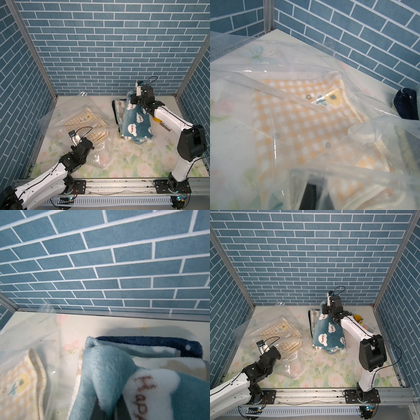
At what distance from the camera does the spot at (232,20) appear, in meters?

Relative to the camera, the spot at (232,20) sits at a depth of 0.376 m.

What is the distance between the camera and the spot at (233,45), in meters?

From the lens, the spot at (233,45) is about 0.367 m away.

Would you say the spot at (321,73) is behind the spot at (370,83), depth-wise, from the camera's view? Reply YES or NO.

NO

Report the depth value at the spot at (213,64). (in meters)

In camera coordinates, the spot at (213,64) has a depth of 0.292 m.

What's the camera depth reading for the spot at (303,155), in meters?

The z-distance from the camera to the spot at (303,155) is 0.210 m.

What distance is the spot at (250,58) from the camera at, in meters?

The z-distance from the camera to the spot at (250,58) is 0.344 m.

